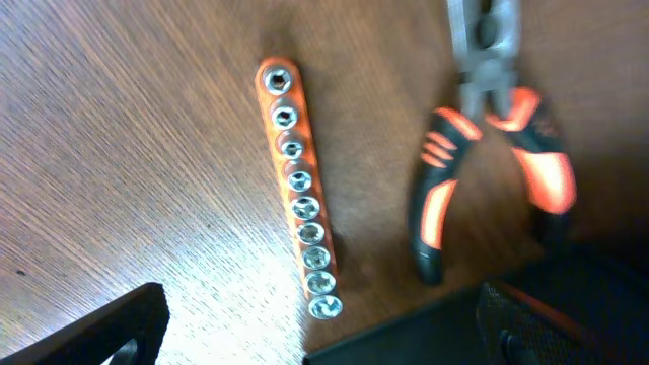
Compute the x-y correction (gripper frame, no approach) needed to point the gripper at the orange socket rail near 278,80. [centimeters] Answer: 1.6 centimeters to the left; 5.3 centimeters up.
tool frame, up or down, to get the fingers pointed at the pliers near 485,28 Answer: Up.
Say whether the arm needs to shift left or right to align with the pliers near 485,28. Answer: Right.
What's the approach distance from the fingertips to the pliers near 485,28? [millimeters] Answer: 66 millimeters.
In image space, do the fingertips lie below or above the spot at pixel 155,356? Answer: Above.
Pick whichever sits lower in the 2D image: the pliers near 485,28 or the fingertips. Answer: The fingertips.
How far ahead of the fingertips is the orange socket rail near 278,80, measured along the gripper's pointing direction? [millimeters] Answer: 52 millimeters.
